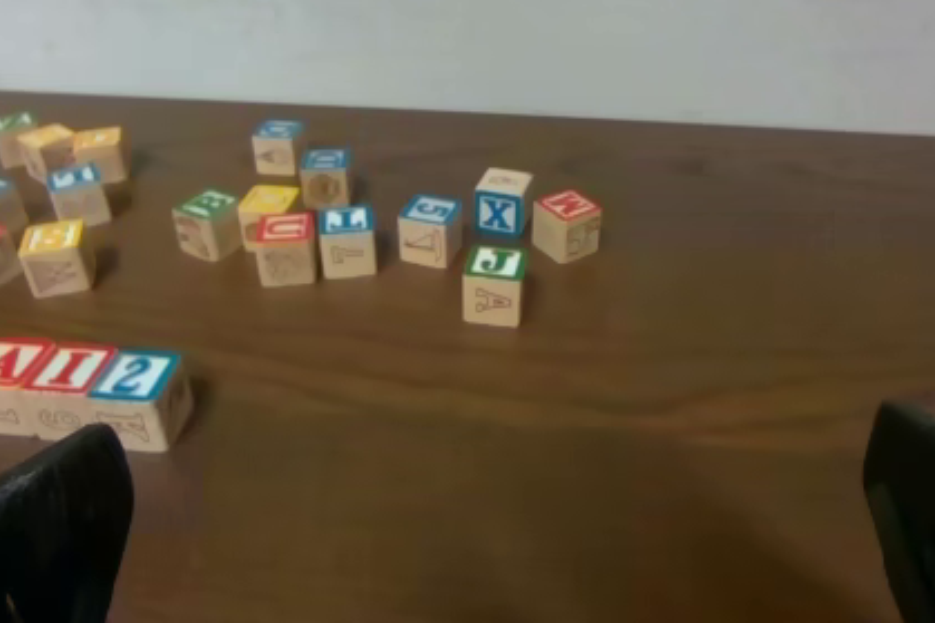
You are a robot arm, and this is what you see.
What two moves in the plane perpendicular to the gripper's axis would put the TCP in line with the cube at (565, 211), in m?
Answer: To line the gripper up with the cube at (565, 211) in its own frame, it should move 0.047 metres to the right and 0.102 metres down.
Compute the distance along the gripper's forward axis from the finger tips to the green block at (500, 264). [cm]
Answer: Looks like 26.2 centimetres.
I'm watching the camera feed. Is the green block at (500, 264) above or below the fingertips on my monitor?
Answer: The green block at (500, 264) appears above the fingertips in the photo.
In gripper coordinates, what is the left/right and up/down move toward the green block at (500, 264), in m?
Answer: Go 0.008 metres to the right and 0.108 metres down.
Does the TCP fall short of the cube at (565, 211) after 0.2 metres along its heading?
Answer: yes
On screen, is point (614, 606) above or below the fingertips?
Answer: Point (614, 606) appears below the fingertips in the camera image.
